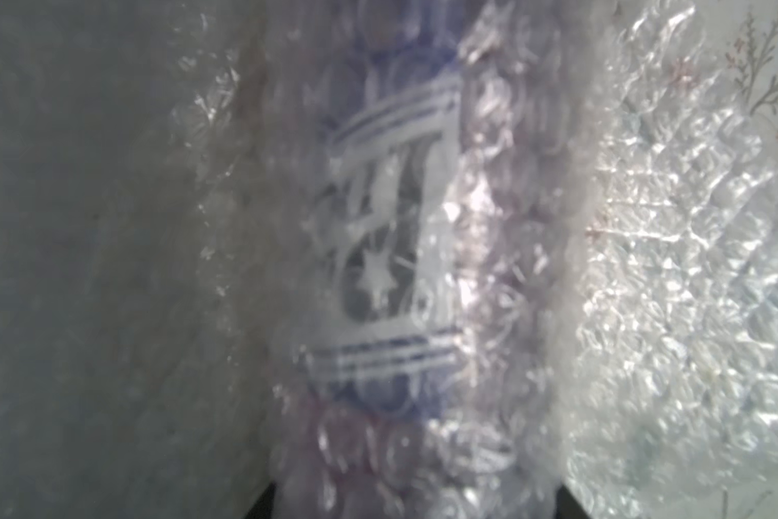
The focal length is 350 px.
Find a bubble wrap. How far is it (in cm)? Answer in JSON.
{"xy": [733, 371], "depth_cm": 11.2}
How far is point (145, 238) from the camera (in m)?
0.11
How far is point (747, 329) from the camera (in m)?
0.11
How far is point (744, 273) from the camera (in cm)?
11.3
